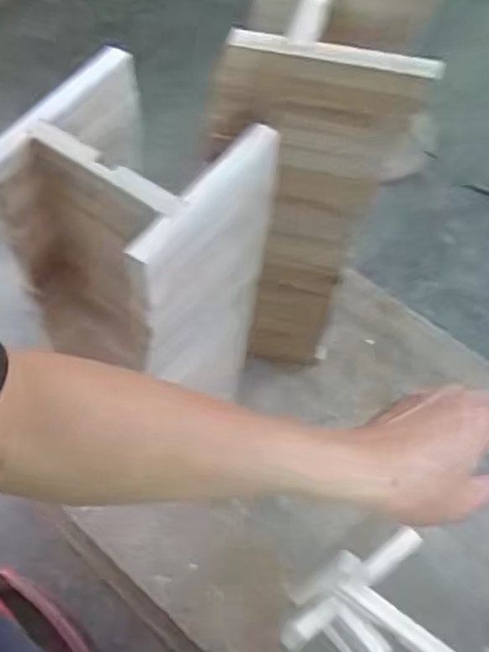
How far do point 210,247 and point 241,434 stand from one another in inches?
6.10

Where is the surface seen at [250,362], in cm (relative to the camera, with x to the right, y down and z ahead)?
(0.5, 5.0, 84.4)

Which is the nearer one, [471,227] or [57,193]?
[57,193]

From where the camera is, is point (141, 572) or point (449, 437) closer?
point (449, 437)

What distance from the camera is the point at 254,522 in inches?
28.36

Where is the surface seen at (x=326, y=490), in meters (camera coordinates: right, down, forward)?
(0.050, 0.104, 0.409)

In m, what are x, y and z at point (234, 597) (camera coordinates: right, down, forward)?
(-0.012, 0.291, 0.678)

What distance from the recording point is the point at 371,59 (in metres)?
0.481

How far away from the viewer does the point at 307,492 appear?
41.0cm

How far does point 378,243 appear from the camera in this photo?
1485 millimetres

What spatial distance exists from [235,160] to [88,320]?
25.9 centimetres

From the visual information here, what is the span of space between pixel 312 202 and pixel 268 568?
38.4 cm

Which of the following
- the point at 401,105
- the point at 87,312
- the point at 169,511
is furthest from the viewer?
the point at 169,511

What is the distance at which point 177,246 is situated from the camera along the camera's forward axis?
0.445 metres

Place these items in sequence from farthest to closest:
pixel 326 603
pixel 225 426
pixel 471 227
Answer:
1. pixel 471 227
2. pixel 326 603
3. pixel 225 426

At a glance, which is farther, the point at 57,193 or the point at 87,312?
the point at 87,312

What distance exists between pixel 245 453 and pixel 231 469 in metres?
0.014

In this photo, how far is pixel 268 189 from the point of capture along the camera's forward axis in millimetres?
539

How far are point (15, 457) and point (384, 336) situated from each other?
598mm

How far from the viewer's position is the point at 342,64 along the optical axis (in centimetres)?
48.9

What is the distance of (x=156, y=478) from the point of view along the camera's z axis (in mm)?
395

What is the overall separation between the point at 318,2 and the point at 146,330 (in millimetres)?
284

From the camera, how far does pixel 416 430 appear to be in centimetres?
42.7
